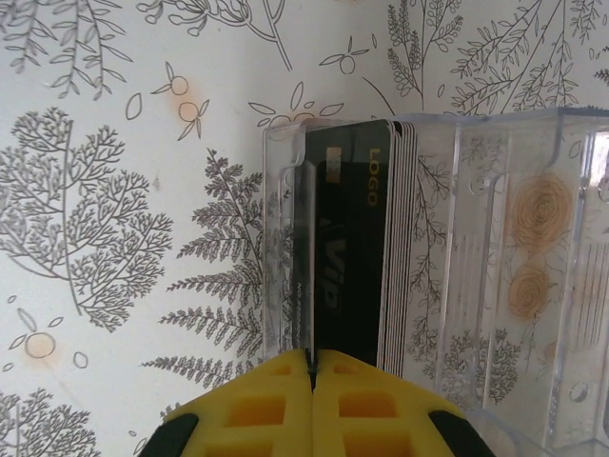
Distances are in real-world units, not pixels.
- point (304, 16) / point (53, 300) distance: 13.4 centimeters
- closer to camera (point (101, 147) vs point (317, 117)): point (101, 147)
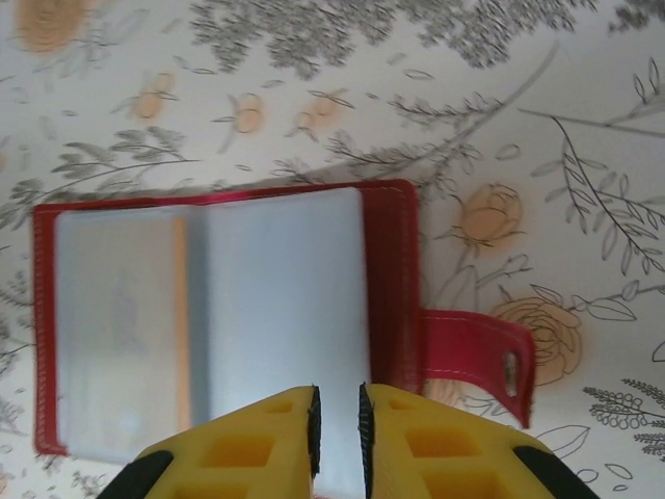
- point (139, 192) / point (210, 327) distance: 6.7 centimeters
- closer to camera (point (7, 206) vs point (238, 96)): point (238, 96)
